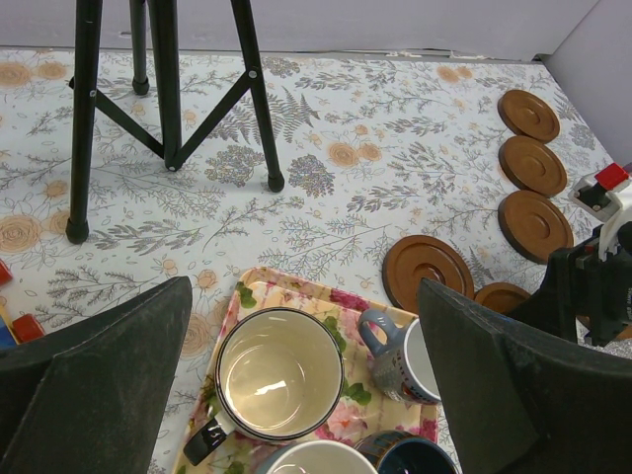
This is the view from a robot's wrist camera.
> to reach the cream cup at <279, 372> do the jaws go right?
No.
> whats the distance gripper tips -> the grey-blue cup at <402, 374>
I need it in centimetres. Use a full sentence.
Measured at the fingertips, my distance to the grey-blue cup at <402, 374> is 18.8 cm.
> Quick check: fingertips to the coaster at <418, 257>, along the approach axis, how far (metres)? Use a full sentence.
The coaster at <418, 257> lies ahead of the gripper tips, along the gripper axis, by 0.187 m.
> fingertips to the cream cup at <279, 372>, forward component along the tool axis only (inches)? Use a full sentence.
The forward distance from the fingertips along the gripper's pointing direction to the cream cup at <279, 372> is 1.9 in.
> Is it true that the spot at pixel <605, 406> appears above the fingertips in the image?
No.
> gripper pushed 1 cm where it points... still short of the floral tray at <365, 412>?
Yes.
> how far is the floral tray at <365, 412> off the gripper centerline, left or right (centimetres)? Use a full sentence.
The side offset from the fingertips to the floral tray at <365, 412> works out to 5.4 cm right.
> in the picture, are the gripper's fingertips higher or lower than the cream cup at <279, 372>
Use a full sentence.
In the picture, the gripper's fingertips appear higher than the cream cup at <279, 372>.
